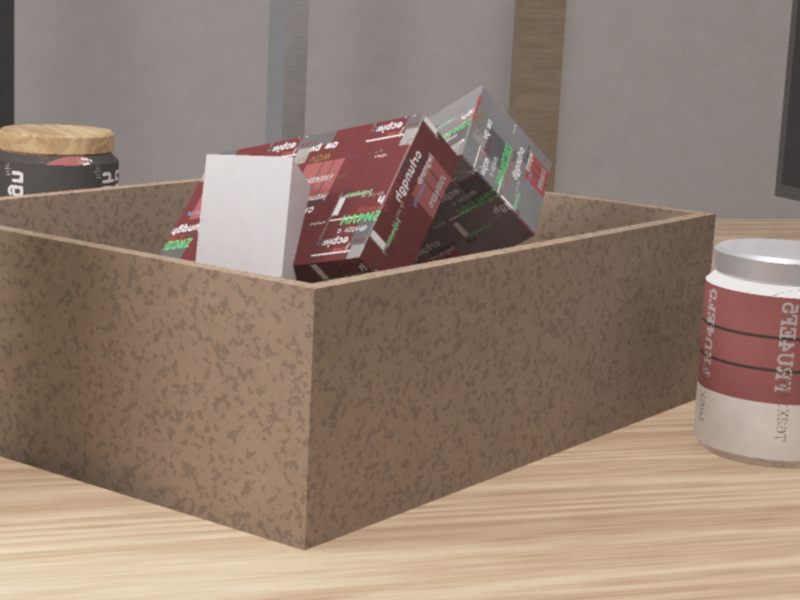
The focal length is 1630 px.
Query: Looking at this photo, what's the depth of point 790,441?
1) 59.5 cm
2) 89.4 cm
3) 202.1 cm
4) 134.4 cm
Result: 2
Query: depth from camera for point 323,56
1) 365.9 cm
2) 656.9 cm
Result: 1
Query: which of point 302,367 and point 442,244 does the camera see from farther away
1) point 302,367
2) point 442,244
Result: 2
